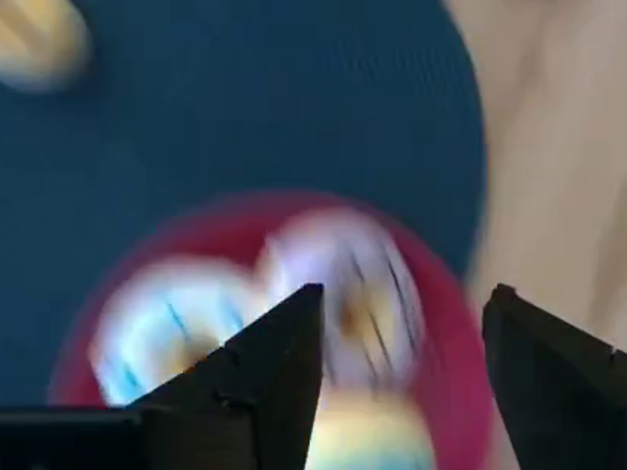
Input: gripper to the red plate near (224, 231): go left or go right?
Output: Left, as far as I can tell.
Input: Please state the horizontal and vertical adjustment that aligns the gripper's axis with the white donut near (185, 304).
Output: The alignment correction needed for the white donut near (185, 304) in the gripper frame is 9.7 centimetres to the left and 5.9 centimetres down.
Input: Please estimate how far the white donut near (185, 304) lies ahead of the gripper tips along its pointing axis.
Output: 10.9 centimetres forward.
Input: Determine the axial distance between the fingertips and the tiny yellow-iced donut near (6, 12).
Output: Close to 15.0 centimetres.
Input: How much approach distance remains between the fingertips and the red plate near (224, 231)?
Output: About 14.0 centimetres along the axis.
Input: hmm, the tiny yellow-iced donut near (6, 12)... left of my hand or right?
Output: Left, that's it.
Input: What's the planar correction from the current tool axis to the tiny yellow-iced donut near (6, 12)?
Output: The gripper should go 18.0 centimetres to the left and 7.2 centimetres up.
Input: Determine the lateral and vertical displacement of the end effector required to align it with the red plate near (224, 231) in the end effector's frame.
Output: In the tool frame, pointing the fingers straight at the red plate near (224, 231) calls for a shift of 8.5 centimetres to the left and 3.4 centimetres down.
